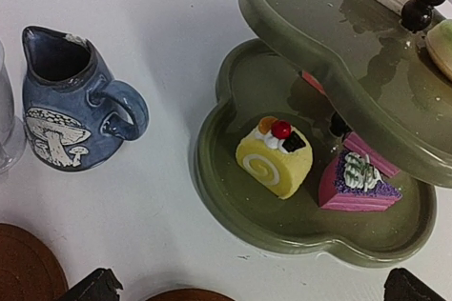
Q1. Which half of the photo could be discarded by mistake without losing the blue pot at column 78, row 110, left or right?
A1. Right.

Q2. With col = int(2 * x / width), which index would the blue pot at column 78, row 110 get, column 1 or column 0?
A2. Column 0.

